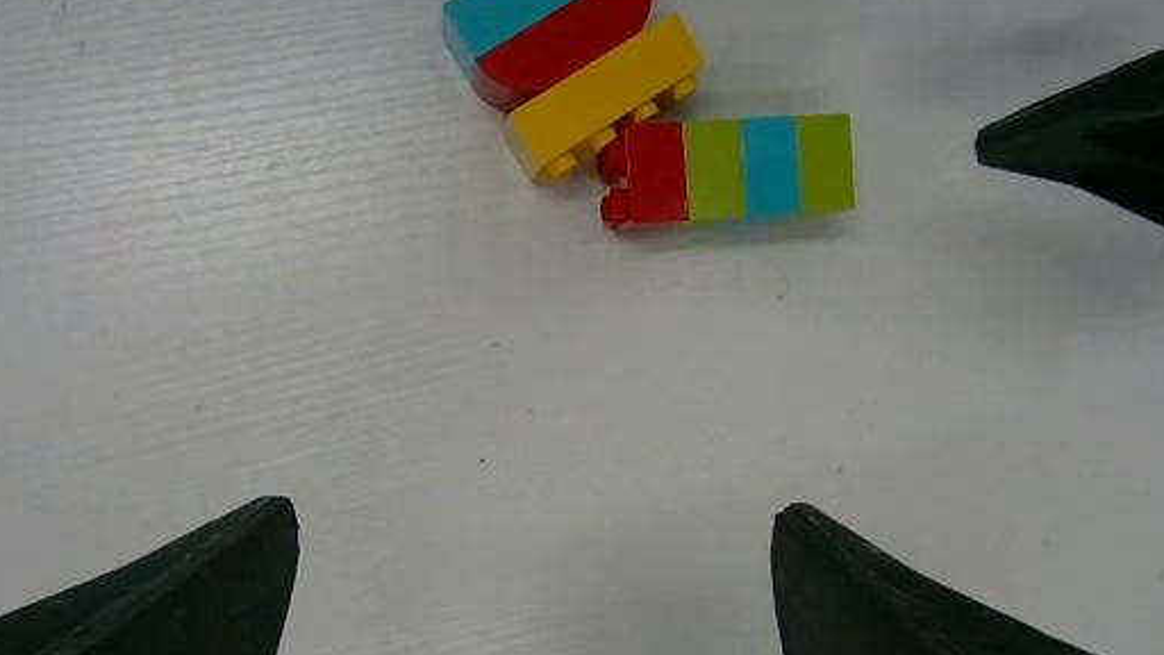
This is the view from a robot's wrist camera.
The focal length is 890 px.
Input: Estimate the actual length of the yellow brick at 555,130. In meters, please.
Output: approximately 0.067 m
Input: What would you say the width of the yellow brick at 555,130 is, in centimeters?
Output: approximately 2.0 cm
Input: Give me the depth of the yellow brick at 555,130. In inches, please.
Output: approximately 10.9 in
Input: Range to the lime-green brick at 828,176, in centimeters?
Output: approximately 29.0 cm
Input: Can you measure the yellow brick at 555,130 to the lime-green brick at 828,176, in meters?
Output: approximately 0.091 m
